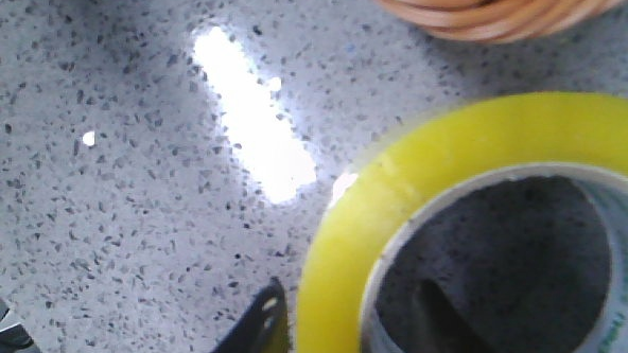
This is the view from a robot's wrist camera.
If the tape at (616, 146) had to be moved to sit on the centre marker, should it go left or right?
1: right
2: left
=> 2
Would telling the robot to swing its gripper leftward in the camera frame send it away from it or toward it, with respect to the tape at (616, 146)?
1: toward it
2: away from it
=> 2
